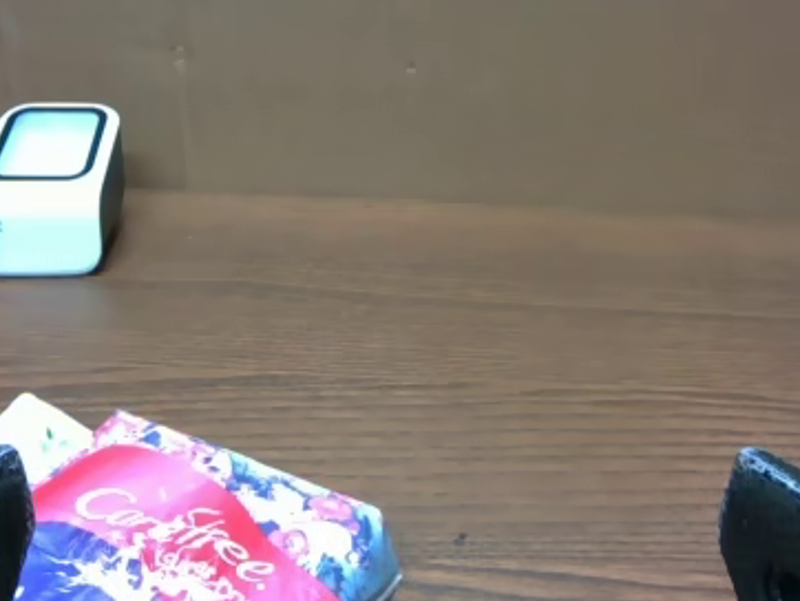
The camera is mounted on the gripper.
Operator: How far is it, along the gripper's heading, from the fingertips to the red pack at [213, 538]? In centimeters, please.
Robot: 9.5 cm.
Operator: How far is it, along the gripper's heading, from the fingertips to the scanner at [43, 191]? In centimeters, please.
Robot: 37.0 cm.
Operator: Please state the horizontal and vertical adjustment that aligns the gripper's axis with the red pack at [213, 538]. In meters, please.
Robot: The gripper should go 0.052 m left and 0.116 m down.
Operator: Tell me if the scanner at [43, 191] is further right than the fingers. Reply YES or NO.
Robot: NO
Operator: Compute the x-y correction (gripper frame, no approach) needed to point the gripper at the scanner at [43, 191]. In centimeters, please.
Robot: The sideways and vertical offset from the gripper's axis to the scanner at [43, 191] is 22.2 cm left and 10.6 cm down.
